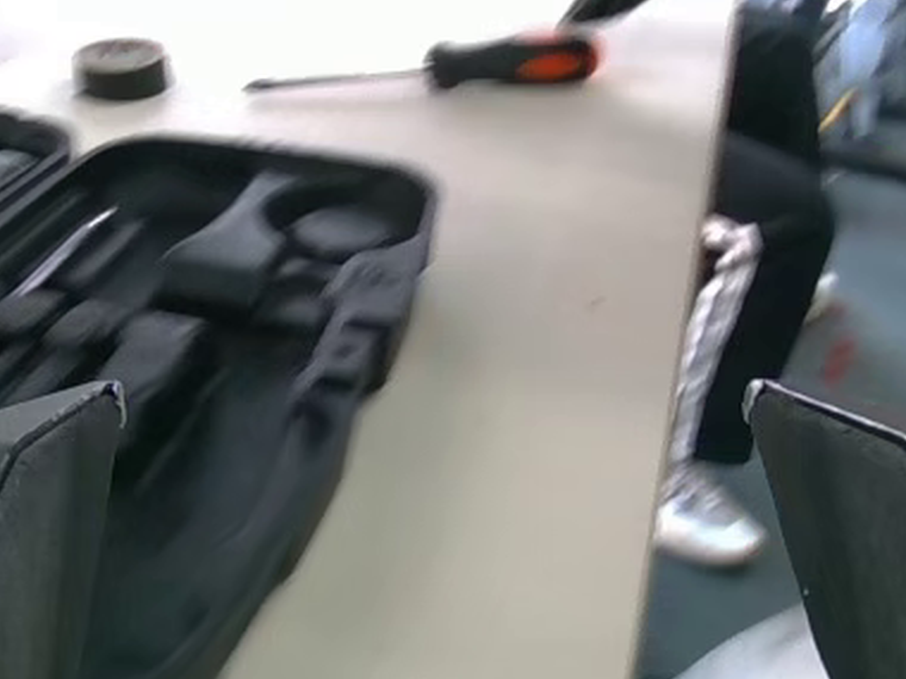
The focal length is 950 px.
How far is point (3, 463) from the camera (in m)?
0.075
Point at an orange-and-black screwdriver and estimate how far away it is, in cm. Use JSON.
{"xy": [561, 55], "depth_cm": 48.3}
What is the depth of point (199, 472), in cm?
23.9
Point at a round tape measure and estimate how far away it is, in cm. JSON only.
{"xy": [115, 67], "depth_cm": 47.8}
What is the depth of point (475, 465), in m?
0.256
